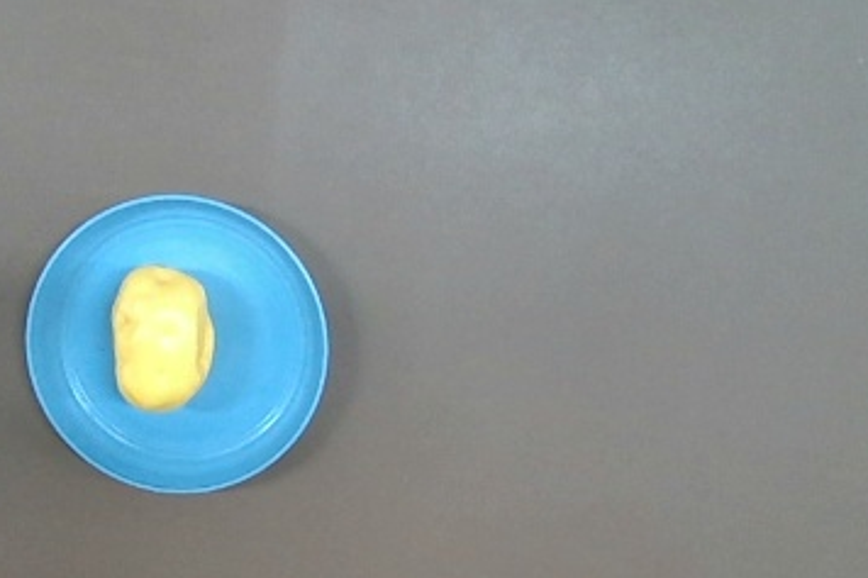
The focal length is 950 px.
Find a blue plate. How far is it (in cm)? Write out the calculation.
Position in the image: (257, 401)
Edges: (28, 343), (327, 343)
Span in the image = 327 - 28 = 299 px
True span ~ 19.9 cm
Distance = focal length * true span / span in the image = 950 * 19.9 / 299 = 63.2 cm
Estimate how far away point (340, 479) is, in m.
0.659
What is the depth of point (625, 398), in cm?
64.3
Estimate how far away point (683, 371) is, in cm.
63.9
